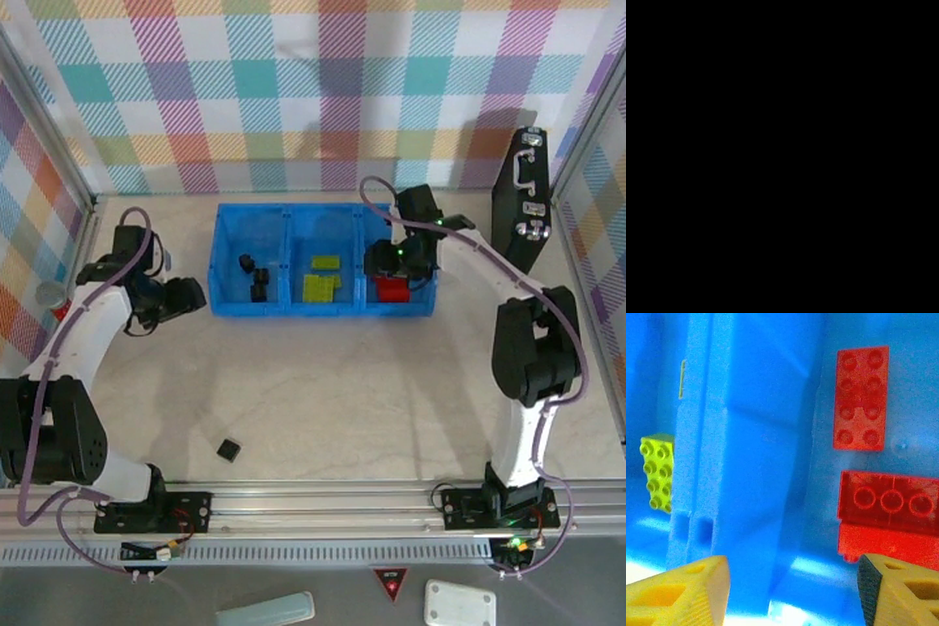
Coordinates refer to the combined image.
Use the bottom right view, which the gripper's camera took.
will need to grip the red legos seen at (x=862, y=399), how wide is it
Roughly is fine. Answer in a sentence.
I'd say 32 millimeters.
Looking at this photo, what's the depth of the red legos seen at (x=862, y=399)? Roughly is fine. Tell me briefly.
Estimated at 163 millimeters.
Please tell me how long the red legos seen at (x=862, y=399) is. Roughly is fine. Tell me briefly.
Roughly 64 millimeters.
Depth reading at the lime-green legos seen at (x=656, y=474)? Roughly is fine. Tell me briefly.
206 millimeters.
